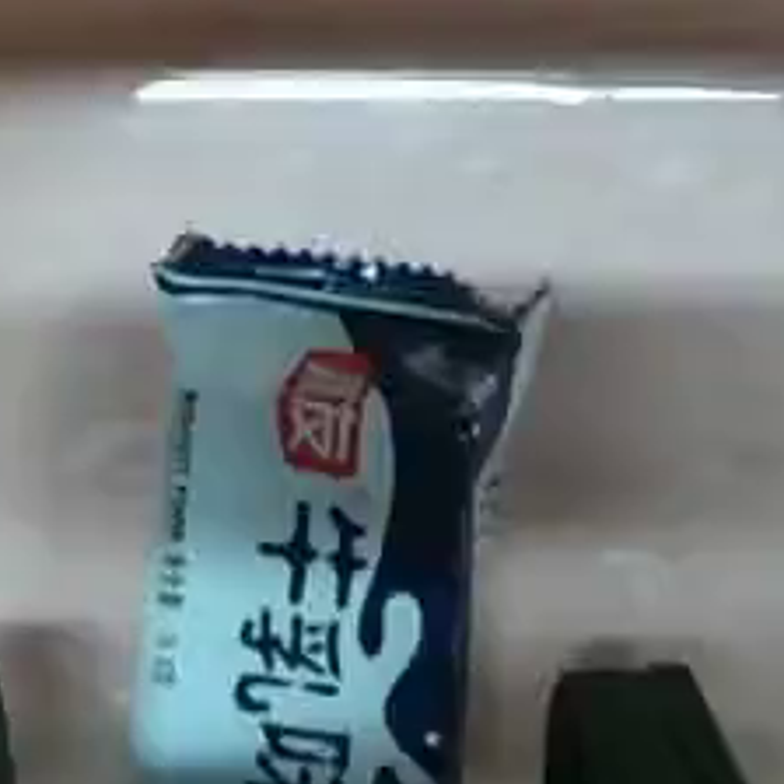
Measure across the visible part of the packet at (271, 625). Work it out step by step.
Actual size: about 3.9 cm
Opposite edges: (145, 610), (471, 650)
Size in the image = sqrt((471 - 145)^2 + (650 - 610)^2) = 328 px
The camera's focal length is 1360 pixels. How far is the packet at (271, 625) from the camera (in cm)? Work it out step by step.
Depth = focal length * actual size / size in the image = 1360 * 3.9 / 328 = 16.2 cm
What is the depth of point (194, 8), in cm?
16.9
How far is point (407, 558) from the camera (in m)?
0.16
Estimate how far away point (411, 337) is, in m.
0.16
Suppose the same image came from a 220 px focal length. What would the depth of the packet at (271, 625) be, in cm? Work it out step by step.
Depth = focal length * actual size / size in the image = 220 * 3.9 / 328 = 2.6 cm
